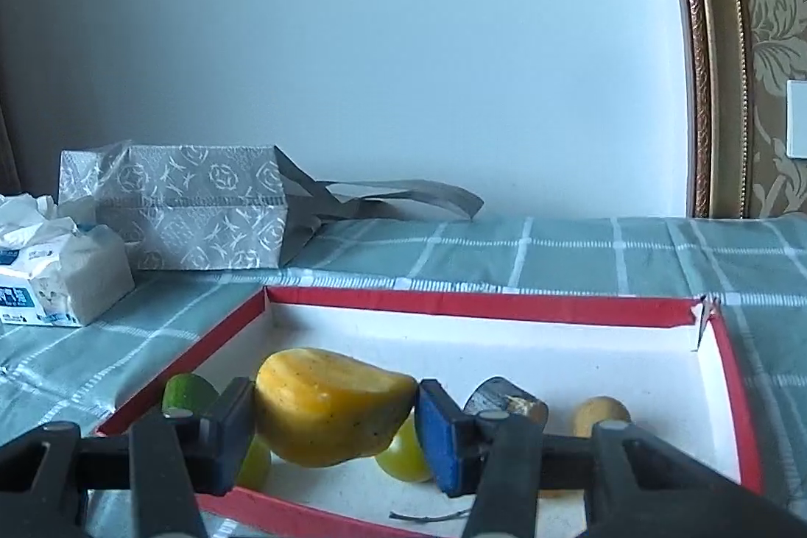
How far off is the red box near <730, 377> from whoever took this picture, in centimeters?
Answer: About 22.2 centimeters from the camera.
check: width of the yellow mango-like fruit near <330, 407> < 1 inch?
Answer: No
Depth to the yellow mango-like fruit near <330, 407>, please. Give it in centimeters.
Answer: Close to 12.5 centimeters.
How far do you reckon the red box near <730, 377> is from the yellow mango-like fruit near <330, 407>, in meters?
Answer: Close to 0.227 meters.
